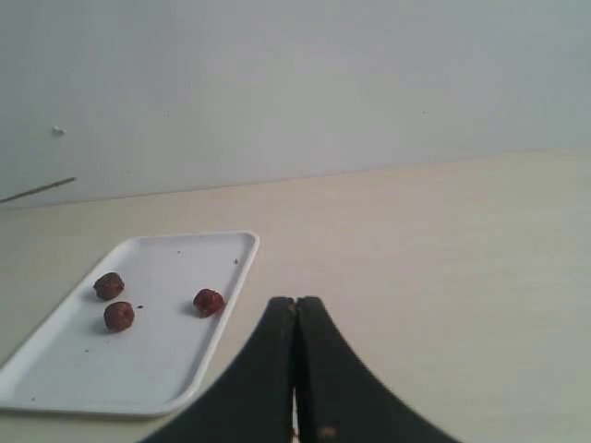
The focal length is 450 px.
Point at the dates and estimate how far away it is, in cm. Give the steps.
Pixel: (120, 317)
Endpoints: (119, 302), (119, 331)
Size in the image = 331 - 302 = 29 px
Actual size ≈ 2.8 cm
Depth = focal length * actual size / size in the image = 450 * 2.8 / 29 = 43.4 cm
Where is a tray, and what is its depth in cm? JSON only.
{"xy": [158, 365], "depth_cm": 39.5}
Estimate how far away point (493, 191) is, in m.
0.570
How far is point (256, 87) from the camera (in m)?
0.637
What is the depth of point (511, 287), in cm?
41.0
